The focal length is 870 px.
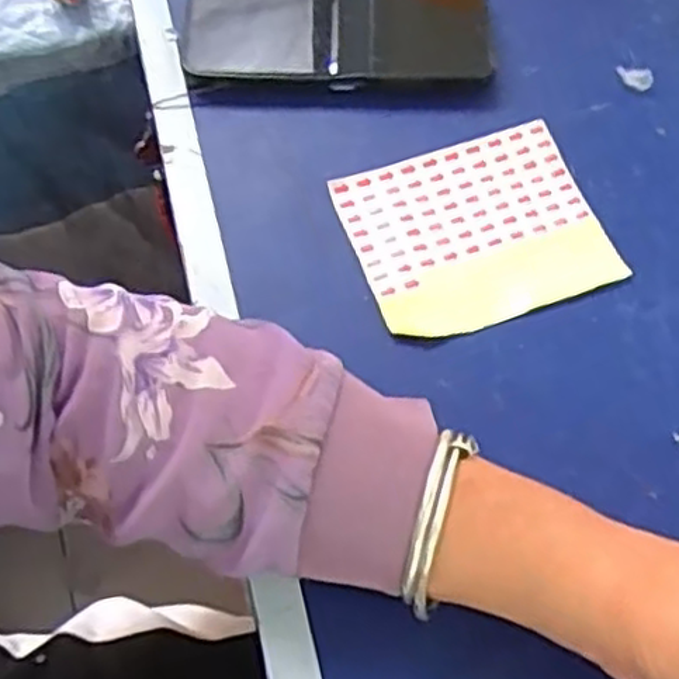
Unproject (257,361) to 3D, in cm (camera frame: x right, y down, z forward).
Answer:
(-3.0, 0.8, 32.8)

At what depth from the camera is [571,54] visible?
472 millimetres

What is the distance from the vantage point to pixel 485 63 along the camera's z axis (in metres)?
0.46

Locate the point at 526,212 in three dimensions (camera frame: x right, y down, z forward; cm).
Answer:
(9.5, -6.4, 43.4)

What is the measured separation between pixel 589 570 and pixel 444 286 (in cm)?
16.7

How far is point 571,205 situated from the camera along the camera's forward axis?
435 mm

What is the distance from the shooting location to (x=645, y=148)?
44.4cm

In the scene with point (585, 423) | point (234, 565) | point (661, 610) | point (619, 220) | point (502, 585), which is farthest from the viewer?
point (619, 220)

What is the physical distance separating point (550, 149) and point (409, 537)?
23.4 centimetres

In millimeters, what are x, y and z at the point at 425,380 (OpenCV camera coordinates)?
(39, 18, 391)

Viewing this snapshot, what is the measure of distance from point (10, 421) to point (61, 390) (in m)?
0.02

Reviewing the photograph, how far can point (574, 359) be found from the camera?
0.39 m

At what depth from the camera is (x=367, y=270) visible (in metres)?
0.42

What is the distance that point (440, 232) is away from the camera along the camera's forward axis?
42.9cm

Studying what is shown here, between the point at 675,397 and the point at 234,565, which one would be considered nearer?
the point at 234,565

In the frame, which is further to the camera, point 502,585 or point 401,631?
point 401,631

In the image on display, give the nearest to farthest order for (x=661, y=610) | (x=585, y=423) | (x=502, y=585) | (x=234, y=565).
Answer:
(x=661, y=610), (x=502, y=585), (x=234, y=565), (x=585, y=423)

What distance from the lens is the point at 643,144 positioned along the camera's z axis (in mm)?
446

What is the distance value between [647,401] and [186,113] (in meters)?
0.27

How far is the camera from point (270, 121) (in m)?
0.46

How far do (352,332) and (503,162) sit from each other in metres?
0.13

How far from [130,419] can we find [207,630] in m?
0.18

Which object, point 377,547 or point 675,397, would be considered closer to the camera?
point 377,547
